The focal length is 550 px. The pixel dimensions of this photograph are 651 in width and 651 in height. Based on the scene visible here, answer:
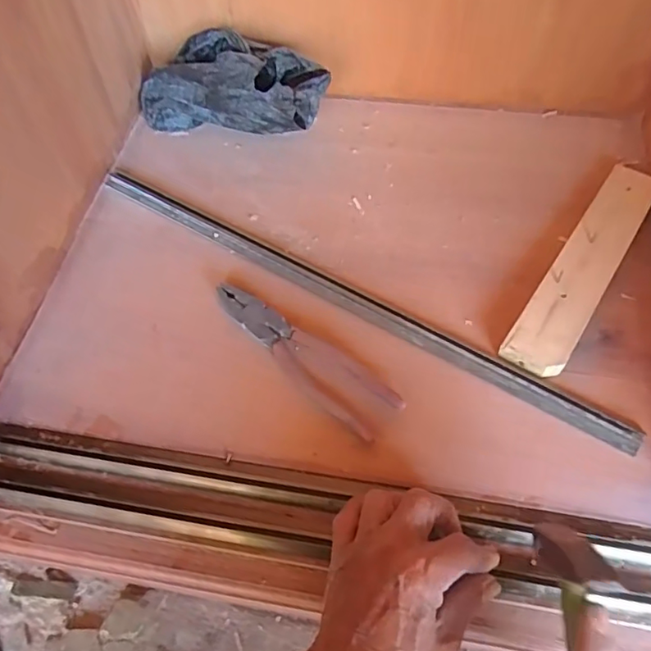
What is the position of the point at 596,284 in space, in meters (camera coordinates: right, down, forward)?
(0.236, -0.036, 0.477)

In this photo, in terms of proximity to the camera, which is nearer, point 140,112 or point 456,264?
point 456,264

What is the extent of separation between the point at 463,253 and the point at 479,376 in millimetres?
135

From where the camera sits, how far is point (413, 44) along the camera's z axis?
0.595 m

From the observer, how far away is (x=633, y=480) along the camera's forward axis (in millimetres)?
406

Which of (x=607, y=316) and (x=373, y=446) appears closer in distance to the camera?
(x=373, y=446)

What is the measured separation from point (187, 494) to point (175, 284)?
0.650ft

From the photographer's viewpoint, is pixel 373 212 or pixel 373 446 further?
pixel 373 212

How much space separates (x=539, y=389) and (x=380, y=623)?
0.737ft

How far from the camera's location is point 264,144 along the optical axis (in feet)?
2.024

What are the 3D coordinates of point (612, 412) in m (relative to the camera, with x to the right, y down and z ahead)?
(0.229, 0.070, 0.438)

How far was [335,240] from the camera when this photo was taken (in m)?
0.545

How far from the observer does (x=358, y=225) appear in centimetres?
55.3

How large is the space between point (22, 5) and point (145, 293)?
25.1 centimetres

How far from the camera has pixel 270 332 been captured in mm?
477

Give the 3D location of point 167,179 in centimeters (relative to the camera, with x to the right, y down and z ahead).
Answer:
(-17.2, -15.9, 59.9)

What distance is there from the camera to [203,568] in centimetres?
40.6

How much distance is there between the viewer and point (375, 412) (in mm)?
433

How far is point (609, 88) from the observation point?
59.7cm

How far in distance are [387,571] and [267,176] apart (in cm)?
42.0

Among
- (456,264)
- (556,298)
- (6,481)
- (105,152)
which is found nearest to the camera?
(6,481)

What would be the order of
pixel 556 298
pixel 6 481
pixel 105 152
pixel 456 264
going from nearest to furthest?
1. pixel 6 481
2. pixel 556 298
3. pixel 456 264
4. pixel 105 152

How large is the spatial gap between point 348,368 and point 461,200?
0.751ft
